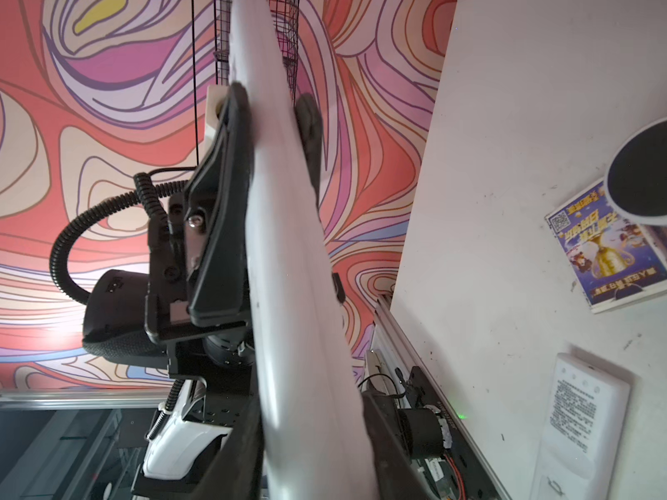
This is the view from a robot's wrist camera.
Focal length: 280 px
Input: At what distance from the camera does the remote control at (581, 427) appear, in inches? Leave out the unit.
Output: 9.9
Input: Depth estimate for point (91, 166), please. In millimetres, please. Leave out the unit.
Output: 494
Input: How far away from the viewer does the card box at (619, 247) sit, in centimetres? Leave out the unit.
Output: 23.2
